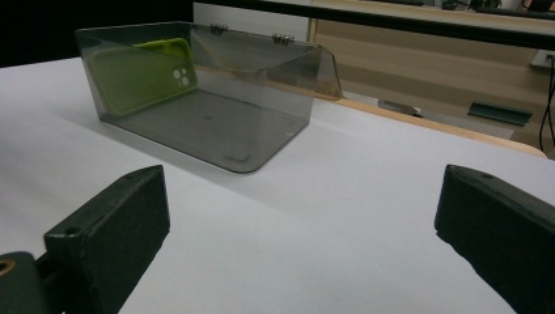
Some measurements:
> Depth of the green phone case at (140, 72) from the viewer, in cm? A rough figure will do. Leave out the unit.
27
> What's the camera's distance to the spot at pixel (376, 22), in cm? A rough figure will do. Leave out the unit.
102
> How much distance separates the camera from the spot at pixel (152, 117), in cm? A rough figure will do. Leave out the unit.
29
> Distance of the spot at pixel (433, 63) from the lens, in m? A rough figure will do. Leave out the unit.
1.24
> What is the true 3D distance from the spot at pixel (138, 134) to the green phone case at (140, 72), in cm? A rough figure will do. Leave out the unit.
8
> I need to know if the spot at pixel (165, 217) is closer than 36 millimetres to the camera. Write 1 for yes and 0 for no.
0
